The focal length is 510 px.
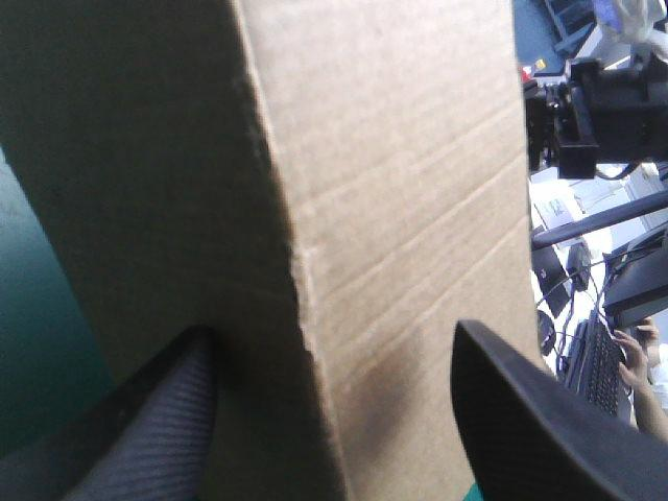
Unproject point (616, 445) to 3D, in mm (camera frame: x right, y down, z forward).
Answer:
(38, 29, 70)

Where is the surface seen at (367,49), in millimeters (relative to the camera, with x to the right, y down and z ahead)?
(8, -38, 111)

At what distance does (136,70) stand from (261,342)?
2.39 inches

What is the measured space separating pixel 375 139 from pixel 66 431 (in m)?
0.080

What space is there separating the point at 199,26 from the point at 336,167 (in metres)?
0.036

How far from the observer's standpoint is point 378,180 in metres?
0.117

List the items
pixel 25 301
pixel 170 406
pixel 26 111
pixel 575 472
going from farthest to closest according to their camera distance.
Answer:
pixel 25 301
pixel 26 111
pixel 170 406
pixel 575 472

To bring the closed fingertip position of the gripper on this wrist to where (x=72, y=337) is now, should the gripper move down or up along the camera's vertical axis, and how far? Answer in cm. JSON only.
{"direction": "down", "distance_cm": 4.0}

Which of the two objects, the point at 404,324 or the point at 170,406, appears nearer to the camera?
the point at 170,406

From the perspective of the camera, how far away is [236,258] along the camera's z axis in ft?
0.344

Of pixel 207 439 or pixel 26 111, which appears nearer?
pixel 207 439

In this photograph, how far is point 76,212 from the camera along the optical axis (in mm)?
138

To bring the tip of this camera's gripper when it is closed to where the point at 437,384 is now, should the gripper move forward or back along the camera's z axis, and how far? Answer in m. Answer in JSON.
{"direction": "forward", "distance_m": 0.024}

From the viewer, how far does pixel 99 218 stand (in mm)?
132

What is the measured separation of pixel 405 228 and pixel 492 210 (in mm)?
50

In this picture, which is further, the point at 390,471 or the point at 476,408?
the point at 390,471

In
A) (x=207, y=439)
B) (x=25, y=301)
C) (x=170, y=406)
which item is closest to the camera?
(x=170, y=406)

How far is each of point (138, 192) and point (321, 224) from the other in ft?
0.146

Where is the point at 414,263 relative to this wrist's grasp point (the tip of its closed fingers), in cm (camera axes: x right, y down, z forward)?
(2.0, -2.2, 1.1)

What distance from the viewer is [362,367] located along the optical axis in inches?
4.58

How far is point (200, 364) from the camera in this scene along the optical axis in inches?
4.13

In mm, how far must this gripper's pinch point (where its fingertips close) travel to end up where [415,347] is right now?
25

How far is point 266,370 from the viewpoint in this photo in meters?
0.112

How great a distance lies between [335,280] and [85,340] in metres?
0.286

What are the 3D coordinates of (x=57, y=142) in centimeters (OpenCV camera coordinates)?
(-6.8, -2.1, 13.0)

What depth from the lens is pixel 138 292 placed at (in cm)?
13.5

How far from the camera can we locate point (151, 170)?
0.111m
